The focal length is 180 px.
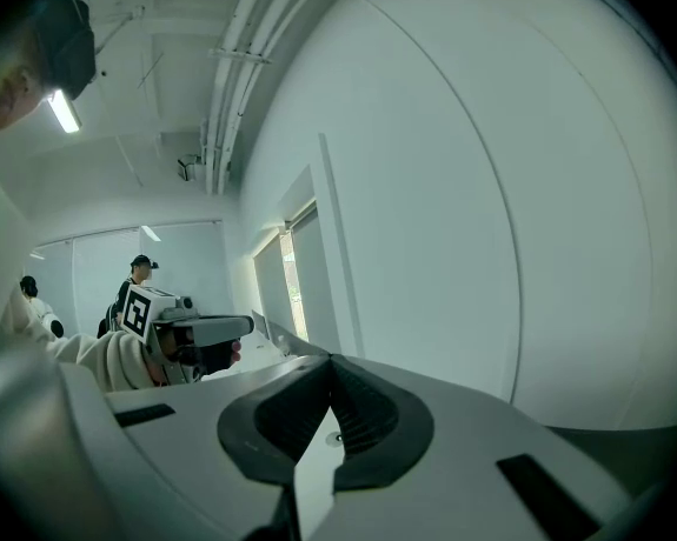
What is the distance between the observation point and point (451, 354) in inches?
13.78

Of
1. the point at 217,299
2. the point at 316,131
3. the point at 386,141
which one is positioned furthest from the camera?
the point at 217,299

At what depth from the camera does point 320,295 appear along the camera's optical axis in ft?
3.374

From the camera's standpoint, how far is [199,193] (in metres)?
2.001

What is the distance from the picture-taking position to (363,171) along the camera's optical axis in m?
0.507

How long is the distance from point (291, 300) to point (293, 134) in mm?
1154

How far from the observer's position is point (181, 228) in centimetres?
186.4

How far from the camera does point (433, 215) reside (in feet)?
1.185

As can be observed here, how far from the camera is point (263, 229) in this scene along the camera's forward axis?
4.480ft

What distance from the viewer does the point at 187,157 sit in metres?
1.649

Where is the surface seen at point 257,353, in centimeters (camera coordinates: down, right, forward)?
(70.7, -68.5, 134.2)

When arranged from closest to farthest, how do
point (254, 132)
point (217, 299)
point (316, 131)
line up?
1. point (316, 131)
2. point (254, 132)
3. point (217, 299)

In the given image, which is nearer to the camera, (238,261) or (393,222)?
(393,222)

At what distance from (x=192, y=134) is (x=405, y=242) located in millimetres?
3120

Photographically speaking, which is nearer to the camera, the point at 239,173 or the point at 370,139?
the point at 370,139

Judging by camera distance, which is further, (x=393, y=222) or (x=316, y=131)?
(x=316, y=131)

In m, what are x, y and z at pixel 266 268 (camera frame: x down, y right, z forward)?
(-0.019, -0.783, 1.849)

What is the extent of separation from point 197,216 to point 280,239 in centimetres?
166.2

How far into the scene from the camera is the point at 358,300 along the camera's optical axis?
0.584 meters

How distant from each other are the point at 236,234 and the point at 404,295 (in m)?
2.522

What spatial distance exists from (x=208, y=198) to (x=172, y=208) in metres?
0.534

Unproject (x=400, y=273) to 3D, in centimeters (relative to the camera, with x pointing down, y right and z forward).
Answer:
(0.8, 16.3, 45.1)

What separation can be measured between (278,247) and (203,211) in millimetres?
1619
